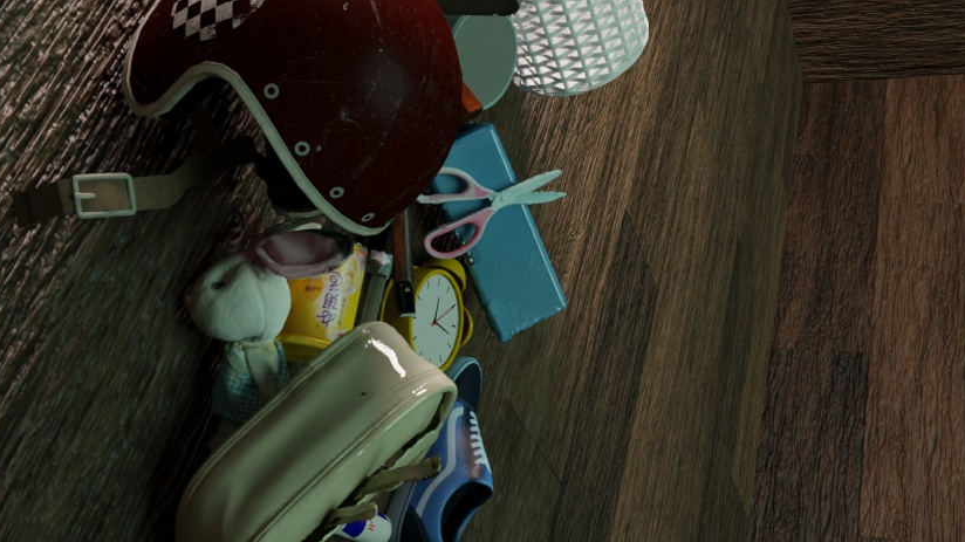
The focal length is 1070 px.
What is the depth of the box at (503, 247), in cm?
120.5
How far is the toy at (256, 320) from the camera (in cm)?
84.0
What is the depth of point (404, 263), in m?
1.041
